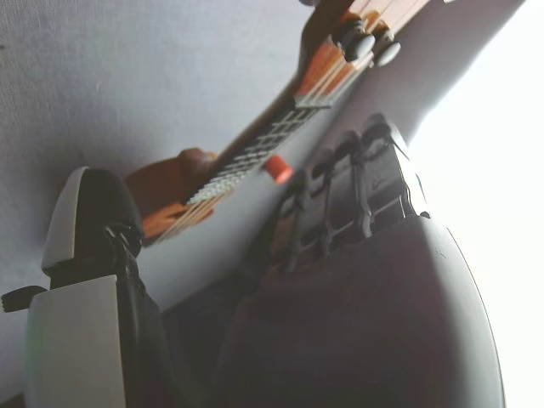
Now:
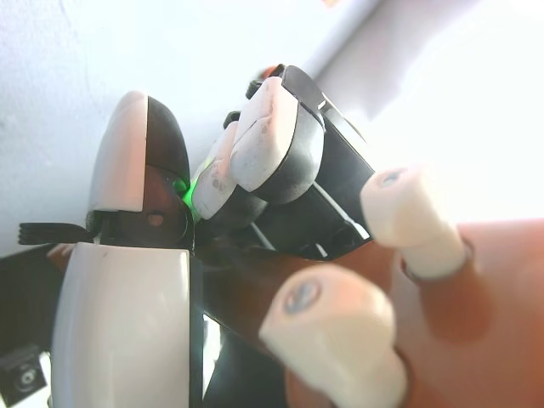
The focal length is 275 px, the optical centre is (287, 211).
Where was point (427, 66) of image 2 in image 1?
[419, 129]
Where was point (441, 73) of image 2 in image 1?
[433, 132]
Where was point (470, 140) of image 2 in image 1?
[479, 185]
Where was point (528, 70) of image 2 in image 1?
[516, 116]
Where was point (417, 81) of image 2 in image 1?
[412, 142]
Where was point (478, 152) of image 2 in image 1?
[490, 194]
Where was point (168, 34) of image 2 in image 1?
hidden
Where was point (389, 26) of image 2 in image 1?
[373, 102]
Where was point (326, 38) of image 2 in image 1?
[318, 123]
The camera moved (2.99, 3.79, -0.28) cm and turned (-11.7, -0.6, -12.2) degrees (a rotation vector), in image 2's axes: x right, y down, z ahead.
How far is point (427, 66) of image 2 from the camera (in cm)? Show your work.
Match in image 1: (419, 129)
Lens distortion: small
Without the rotation = (419, 129) rotated by (11.7, 0.6, 12.2) degrees = (455, 97)
Parallax in y = 97 - 66 = 31 px
Pixels from centre = 97 - 211 = -114 px
Depth = (focal length * move down - pixels from centre * move ahead) / parallax = (275 * 3.79 - (-114) * (-0.28)) / 31 = (1042.25 - 31.92) / 31 = 1010.33 / 31 = 32.6 cm
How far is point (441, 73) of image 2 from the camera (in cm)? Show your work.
Match in image 1: (433, 132)
Lens distortion: small
Without the rotation = (433, 132) rotated by (11.7, 0.6, 12.2) degrees = (468, 103)
Parallax in y = 103 - 73 = 30 px
Pixels from centre = 103 - 211 = -108 px
Depth = (focal length * move down - pixels from centre * move ahead) / parallax = (275 * 3.79 - (-108) * (-0.28)) / 30 = (1042.25 - 30.24) / 30 = 1012.01 / 30 = 33.7 cm
